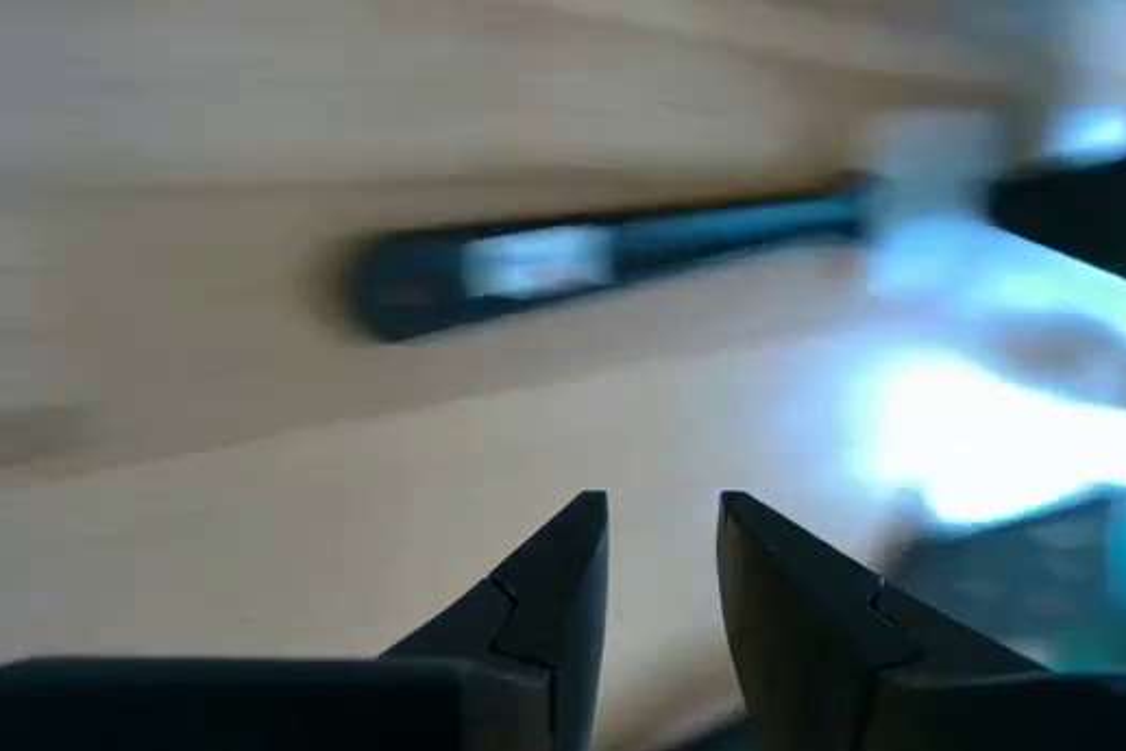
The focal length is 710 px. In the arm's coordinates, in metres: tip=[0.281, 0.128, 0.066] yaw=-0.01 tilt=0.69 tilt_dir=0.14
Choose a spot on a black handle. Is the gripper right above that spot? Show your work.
Black handle: at (610, 236)
Going straight down, the gripper lands at: (442, 422)
Offset right in the image ≈ 0.045 m
Offset up in the image ≈ 0.041 m
Image right, in the arm's axes = (cos(yaw), sin(yaw)) = (cos(-0.01), sin(-0.01)) = (1.000, -0.010)
Image up, in the arm's axes = (-sin(yaw), cos(yaw)) = (0.010, 1.000)
Move = offset right × image right + offset up × image up = 0.045 × (1.000, -0.010) + 0.041 × (0.010, 1.000) = (0.045, 0.041) m
New position = tip + move = (0.281, 0.128) + (0.045, 0.041) = (0.326, 0.169) m
Length of the move = √(0.045² + 0.041²) = 0.061 m
Lined up (within 0.02 m)? 0.061 ≥ 0.02, so no
